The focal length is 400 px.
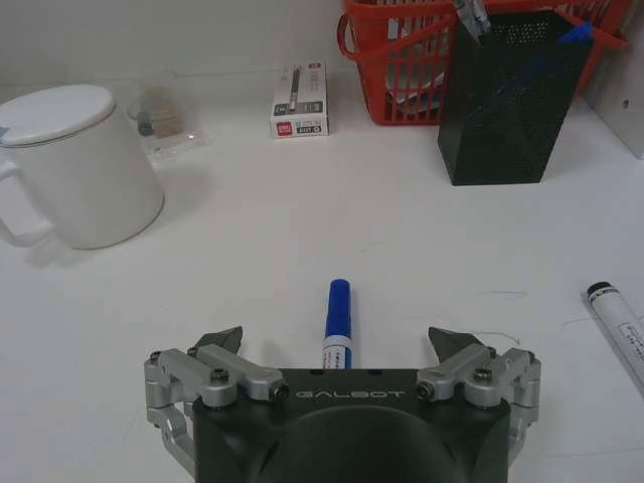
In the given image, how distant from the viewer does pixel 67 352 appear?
0.784ft

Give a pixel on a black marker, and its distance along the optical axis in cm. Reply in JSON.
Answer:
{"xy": [619, 324], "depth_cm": 21.1}

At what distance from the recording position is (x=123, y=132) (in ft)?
0.93

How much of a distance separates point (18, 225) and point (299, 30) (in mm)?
390

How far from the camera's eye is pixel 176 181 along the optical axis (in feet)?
1.19

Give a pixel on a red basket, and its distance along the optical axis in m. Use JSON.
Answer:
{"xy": [403, 45], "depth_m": 0.322}

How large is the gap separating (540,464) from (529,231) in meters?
0.16

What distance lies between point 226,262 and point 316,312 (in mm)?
81

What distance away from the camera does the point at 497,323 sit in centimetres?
23.1

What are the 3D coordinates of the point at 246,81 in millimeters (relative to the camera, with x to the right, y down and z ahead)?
(-95, -216, 517)

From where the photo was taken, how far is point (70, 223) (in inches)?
11.19

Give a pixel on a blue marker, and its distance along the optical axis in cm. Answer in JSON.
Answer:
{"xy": [339, 315], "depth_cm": 22.4}

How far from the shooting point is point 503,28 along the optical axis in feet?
0.99

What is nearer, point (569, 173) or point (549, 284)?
point (549, 284)

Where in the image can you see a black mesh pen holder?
[513,96]

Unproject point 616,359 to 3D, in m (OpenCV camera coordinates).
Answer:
(0.161, 0.062, 0.210)

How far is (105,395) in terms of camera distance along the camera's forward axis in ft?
0.71

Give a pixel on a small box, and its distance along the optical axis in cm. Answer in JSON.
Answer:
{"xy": [300, 101], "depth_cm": 41.1}

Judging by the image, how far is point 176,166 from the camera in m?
0.38

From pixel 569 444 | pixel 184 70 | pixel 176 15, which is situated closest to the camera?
pixel 569 444

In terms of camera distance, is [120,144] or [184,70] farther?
[184,70]

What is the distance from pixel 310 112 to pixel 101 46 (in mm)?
346
